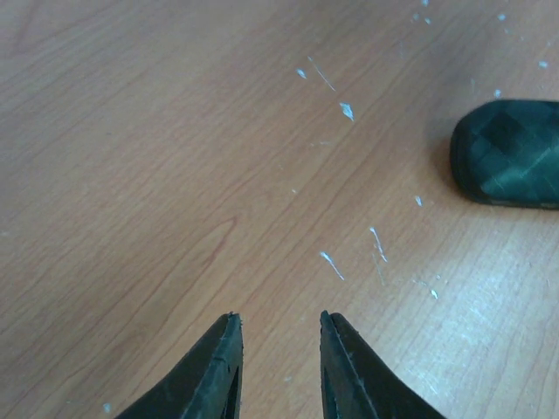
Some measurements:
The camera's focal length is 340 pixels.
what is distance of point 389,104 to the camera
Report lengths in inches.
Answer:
It's roughly 8.7 inches from the lens.
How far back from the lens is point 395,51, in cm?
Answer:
Point 395,51 sits about 23.2 centimetres away.
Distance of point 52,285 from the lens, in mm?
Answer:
Roughly 170 millimetres from the viewpoint.
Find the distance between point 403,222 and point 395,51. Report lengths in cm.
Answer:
The distance is about 12.0 centimetres.
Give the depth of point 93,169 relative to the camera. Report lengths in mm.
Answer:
188 millimetres, roughly.
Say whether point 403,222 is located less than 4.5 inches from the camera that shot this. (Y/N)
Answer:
N
